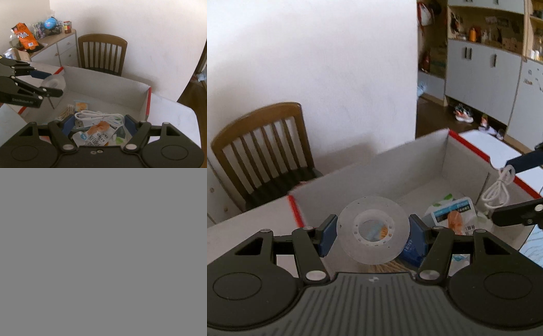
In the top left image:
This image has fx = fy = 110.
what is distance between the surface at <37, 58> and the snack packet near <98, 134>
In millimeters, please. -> About 715 mm, straight-line.
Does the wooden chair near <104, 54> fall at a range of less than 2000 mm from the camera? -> Yes.
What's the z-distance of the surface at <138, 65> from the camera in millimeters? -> The surface at <138, 65> sits about 1033 mm away.
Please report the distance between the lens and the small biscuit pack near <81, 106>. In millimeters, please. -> The depth is 309 mm.
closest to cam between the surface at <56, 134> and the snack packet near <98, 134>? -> Should be the surface at <56, 134>.
